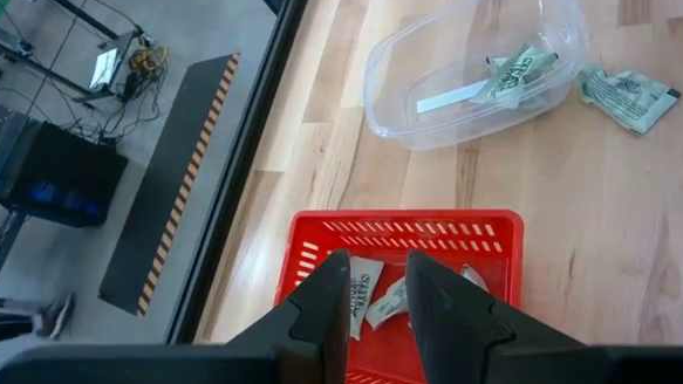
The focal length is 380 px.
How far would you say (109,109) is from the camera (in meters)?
2.67

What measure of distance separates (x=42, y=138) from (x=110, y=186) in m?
0.39

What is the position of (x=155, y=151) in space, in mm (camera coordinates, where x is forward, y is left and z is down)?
(2125, 1040, -225)

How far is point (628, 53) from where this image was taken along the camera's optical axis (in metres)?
0.24

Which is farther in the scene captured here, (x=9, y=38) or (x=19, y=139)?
(x=9, y=38)

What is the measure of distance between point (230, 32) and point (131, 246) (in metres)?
1.30

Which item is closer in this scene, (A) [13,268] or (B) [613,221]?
(B) [613,221]

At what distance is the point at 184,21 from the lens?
257.6 centimetres

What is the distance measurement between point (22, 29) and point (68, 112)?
140.5 centimetres

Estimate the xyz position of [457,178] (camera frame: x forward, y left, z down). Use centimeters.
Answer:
(27.7, -8.5, -1.0)

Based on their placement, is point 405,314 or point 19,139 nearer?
point 405,314

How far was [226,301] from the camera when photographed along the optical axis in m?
0.35

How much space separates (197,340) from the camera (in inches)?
13.94

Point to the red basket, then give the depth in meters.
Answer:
(402, 230), 0.244 meters

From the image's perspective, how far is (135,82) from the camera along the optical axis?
2570 mm

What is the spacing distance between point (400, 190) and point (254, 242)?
15.1 cm

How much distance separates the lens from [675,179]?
0.680 feet

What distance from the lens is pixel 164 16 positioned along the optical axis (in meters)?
2.78
